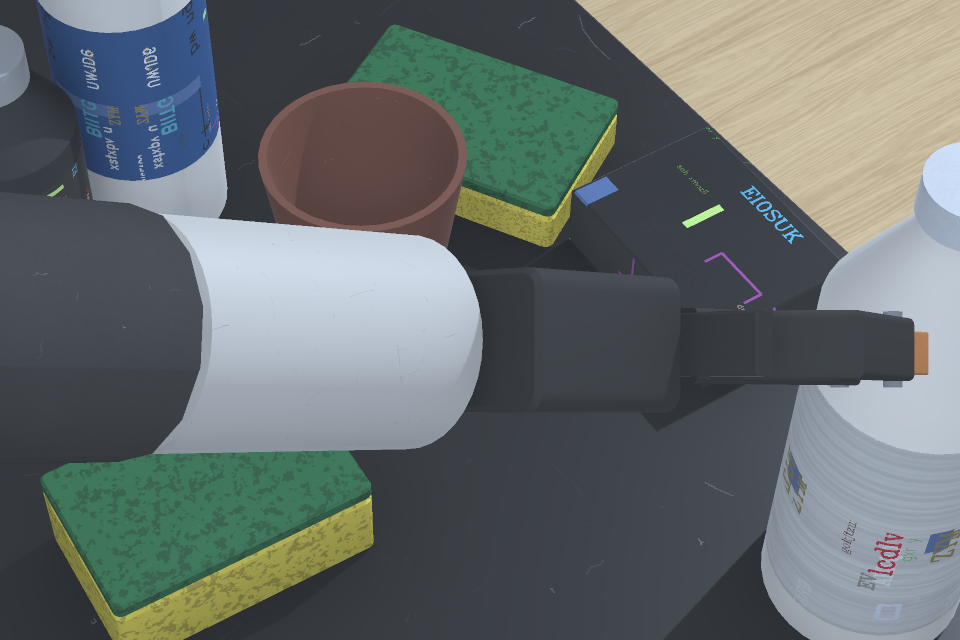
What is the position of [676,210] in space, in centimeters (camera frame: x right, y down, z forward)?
(7.5, -4.2, 77.6)

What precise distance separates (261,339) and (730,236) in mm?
414

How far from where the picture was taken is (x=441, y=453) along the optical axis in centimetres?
73.7

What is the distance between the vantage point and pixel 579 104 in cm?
81.7

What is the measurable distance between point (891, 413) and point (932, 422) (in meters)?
0.012

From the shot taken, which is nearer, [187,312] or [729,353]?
[187,312]

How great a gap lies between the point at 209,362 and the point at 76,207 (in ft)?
0.121

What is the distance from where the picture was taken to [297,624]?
69.0cm

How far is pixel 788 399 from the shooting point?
0.755m

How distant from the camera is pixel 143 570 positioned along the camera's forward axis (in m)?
0.660

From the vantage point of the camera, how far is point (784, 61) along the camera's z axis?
1819 millimetres

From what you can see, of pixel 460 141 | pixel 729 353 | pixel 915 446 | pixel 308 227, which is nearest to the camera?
pixel 308 227

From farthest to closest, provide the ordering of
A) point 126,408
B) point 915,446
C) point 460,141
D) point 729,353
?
point 460,141
point 915,446
point 729,353
point 126,408

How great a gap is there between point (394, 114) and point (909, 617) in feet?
0.855

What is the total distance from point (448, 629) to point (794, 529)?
0.123 metres

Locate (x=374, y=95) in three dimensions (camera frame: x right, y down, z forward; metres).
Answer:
(-0.039, -0.083, 0.750)

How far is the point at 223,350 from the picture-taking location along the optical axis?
37.2cm

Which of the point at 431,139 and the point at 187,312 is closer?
the point at 187,312

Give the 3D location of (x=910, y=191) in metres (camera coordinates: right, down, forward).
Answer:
(0.365, -0.109, 1.720)

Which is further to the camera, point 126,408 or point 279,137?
point 279,137

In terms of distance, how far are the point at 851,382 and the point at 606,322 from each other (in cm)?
8.6

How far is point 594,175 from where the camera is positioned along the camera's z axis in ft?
2.701

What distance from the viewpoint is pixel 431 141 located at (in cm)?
75.1
